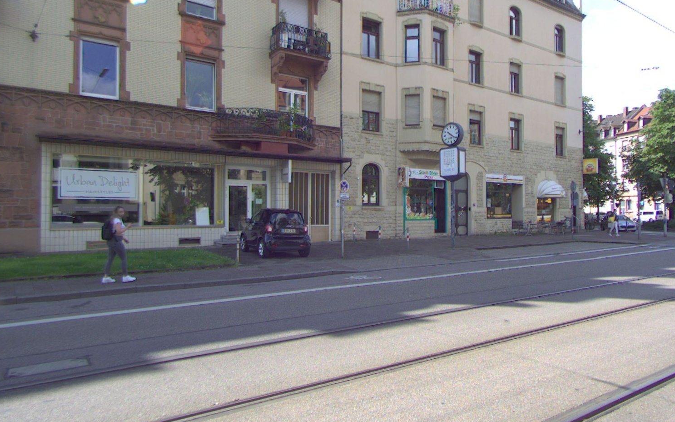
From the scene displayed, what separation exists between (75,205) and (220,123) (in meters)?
5.83

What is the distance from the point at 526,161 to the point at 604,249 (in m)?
11.6

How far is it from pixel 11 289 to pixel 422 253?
1183cm

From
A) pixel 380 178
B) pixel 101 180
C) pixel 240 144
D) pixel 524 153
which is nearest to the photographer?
pixel 101 180

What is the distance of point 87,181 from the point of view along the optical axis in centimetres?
1526

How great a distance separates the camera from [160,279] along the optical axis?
10010 millimetres

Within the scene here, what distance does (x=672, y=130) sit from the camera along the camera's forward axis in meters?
40.8

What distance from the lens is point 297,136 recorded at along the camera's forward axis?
18857 mm

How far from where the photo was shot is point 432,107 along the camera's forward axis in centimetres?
2286

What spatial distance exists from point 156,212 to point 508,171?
2039 cm

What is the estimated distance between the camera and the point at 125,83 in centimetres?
1595

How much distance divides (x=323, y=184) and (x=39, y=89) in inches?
439

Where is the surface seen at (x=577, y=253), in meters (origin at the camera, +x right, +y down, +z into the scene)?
(9.14, 1.55, 16.89)

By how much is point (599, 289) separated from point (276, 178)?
13395 mm

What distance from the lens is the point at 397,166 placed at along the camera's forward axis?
22.3m

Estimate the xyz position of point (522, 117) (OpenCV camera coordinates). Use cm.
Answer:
(1199, -582, 2856)

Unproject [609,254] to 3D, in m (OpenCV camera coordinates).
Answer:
(9.93, 1.51, 16.11)

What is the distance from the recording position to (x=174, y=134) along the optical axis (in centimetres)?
1676

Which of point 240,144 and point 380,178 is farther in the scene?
point 380,178

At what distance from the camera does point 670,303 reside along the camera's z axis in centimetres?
702

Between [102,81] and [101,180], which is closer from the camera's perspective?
[101,180]

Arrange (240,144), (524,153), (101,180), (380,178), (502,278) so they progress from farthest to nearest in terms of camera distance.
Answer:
(524,153), (380,178), (240,144), (101,180), (502,278)

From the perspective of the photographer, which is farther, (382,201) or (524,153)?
(524,153)
